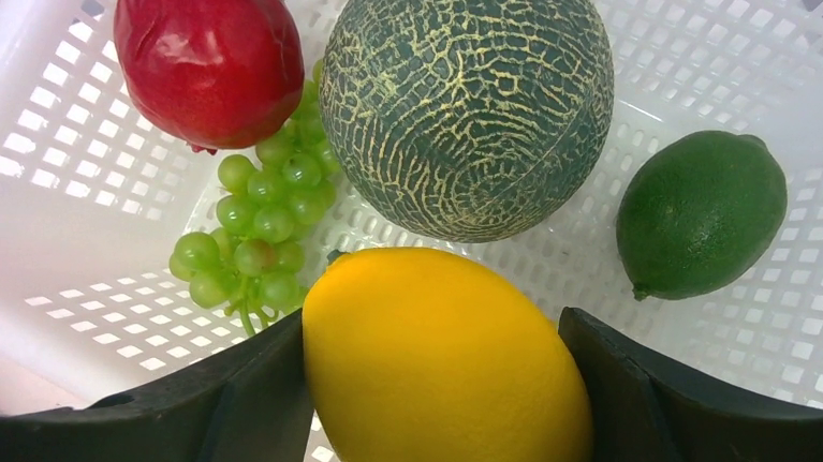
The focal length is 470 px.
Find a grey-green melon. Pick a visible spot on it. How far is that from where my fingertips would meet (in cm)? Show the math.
Where the fingertips would meet: at (441, 313), depth ≈ 14.9 cm
Grey-green melon: at (467, 113), depth ≈ 14.5 cm
Forward = object depth − fingertip depth = 14.5 − 14.9 = -0.4 cm
Right of the fingertips ≈ 0.8 cm
Down from the fingertips ≈ -6.3 cm
Distance = √(forward² + right² + down²) = √((-0.4)² + 0.8² + (-6.3)²) = 6.4 cm
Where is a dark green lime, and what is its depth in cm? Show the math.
Position in the image: (700, 212)
Edges: (675, 143), (727, 284)
Size in pixels = √((727 − 675)² + (284 − 143)²) = 150 px
Actual size ≈ 6.8 cm
Depth = focal length × actual size ÷ size in pixels = 470 × 6.8 ÷ 150 = 21.3 cm
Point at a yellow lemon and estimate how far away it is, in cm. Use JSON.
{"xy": [445, 386], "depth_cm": 9.8}
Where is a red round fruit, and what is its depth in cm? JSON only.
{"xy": [209, 64], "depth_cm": 17.3}
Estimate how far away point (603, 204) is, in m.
0.260
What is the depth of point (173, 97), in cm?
17.6
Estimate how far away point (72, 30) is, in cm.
18.4
